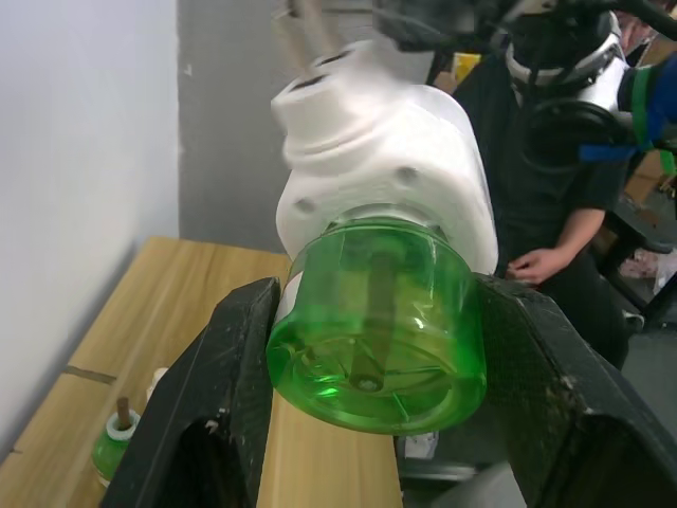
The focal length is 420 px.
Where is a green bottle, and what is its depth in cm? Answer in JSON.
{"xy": [372, 341], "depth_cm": 7.6}
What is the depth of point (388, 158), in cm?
9.5
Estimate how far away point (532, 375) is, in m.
0.067
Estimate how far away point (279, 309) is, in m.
0.086
